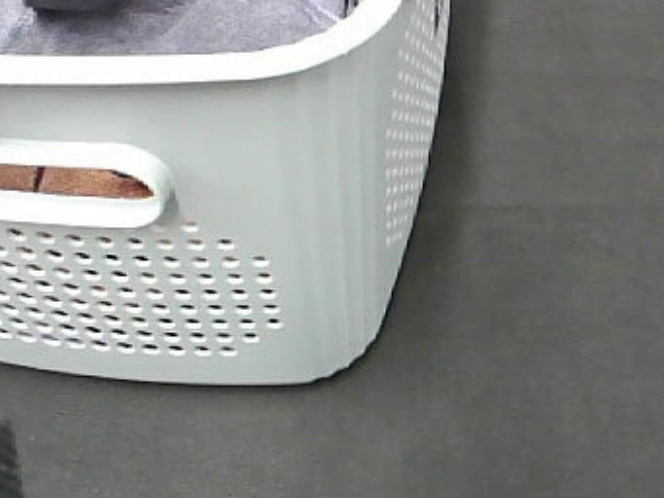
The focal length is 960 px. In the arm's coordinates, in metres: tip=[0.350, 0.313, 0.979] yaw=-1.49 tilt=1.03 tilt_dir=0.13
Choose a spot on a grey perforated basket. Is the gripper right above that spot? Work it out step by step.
Grey perforated basket: at (244, 253)
Where the gripper would land: below the image
Error right in the image ≈ -0.059 m
Error up in the image ≈ 0.144 m
Image right, in the arm's axes = (cos(yaw), sin(yaw)) = (cos(-1.49), sin(-1.49)) = (0.081, -0.997)
Image up, in the arm's axes = (-sin(yaw), cos(yaw)) = (0.997, 0.081)
Move = error right · image right + error up · image up = -0.059 · (0.081, -0.997) + 0.144 · (0.997, 0.081) = (0.139, 0.070) m
Goal = tip + move = (0.350, 0.313) + (0.139, 0.070) = (0.489, 0.383) m
Distance to move = √(0.139² + 0.070²) = 0.156 m
Lined up (within 0.02 m)? 0.156 ≥ 0.02, so no
